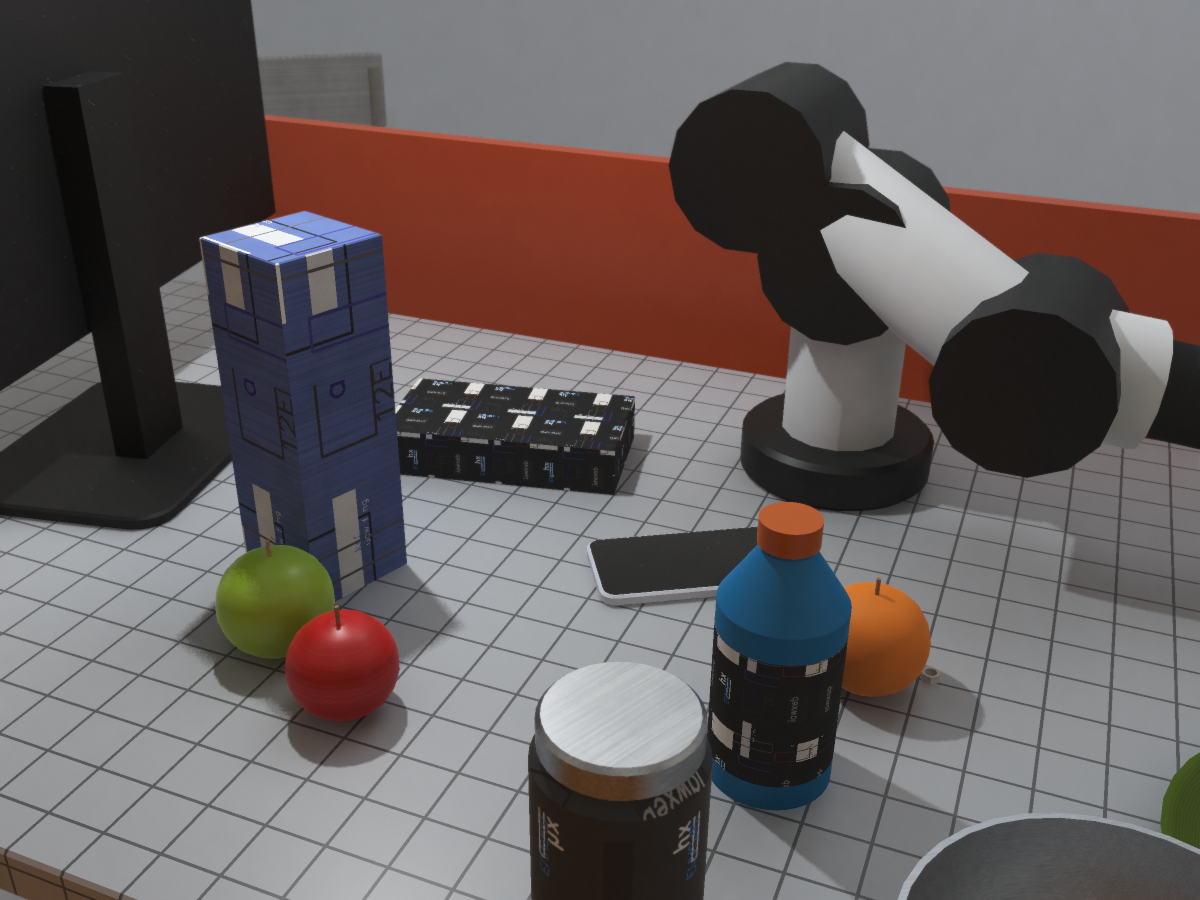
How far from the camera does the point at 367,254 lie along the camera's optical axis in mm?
681

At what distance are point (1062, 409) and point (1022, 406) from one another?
0.074 feet

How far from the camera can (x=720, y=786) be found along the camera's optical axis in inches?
23.71

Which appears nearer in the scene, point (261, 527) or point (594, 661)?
point (594, 661)

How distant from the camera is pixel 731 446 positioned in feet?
3.094

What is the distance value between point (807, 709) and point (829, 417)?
329 mm

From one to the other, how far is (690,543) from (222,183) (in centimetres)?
52.9

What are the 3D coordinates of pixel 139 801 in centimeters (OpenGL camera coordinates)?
(-22.8, -17.4, -59.3)

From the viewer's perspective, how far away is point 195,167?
975mm

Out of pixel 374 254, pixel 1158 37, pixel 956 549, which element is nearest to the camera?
pixel 374 254

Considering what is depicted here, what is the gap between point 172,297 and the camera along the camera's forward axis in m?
1.232

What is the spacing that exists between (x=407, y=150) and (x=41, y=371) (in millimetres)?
408

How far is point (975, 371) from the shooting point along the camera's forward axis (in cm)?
71.7

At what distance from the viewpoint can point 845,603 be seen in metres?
0.562

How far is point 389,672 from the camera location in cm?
63.3

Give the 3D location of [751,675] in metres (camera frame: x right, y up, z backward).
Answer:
(0.071, -0.105, -0.559)

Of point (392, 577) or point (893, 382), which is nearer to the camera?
point (392, 577)
